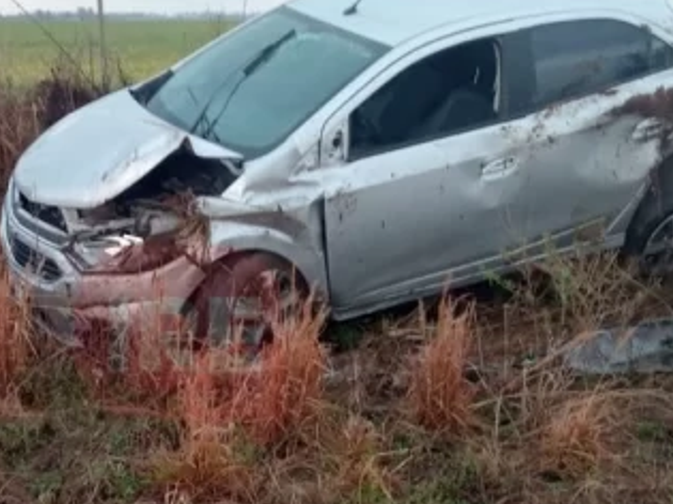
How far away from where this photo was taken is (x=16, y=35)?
48.3 ft

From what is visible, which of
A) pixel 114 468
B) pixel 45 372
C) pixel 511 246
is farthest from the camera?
pixel 511 246

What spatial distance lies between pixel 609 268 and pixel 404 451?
2.47 m

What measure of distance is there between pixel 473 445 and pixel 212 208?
1764mm

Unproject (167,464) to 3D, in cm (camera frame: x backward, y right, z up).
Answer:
(-440, -66, -83)

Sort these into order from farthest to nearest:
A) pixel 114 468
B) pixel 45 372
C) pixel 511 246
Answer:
1. pixel 511 246
2. pixel 45 372
3. pixel 114 468

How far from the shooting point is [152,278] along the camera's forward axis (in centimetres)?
557

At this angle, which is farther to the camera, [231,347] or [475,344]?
[475,344]

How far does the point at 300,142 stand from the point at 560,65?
5.88ft

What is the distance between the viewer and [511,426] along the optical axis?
16.9 feet

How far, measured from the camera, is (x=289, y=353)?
16.2 ft

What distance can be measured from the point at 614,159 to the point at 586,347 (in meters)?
1.35

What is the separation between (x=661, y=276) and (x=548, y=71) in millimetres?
1615

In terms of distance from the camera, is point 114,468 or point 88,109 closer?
point 114,468

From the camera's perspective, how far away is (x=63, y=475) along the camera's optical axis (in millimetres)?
4497

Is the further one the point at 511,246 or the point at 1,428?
the point at 511,246

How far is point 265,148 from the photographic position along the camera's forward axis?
233 inches

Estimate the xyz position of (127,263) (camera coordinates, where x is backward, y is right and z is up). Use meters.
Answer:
(-5.57, -1.03, -0.06)

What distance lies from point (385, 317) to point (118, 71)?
5.51 metres

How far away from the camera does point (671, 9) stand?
7.46m

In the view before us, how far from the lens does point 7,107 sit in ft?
31.4

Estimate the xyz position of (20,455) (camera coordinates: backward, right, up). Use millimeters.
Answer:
(-4732, -1352, -871)

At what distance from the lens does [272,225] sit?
5.81m
